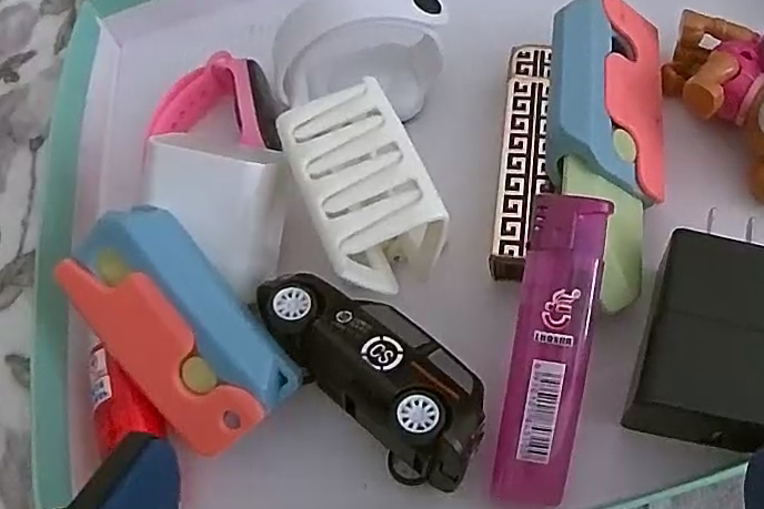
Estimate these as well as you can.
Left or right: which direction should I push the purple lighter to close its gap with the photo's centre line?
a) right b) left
b
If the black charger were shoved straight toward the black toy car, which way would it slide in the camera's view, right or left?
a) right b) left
b
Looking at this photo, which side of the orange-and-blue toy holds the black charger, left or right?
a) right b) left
a
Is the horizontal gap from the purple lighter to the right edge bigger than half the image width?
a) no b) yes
a
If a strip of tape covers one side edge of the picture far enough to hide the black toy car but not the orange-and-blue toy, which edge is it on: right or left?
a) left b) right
b
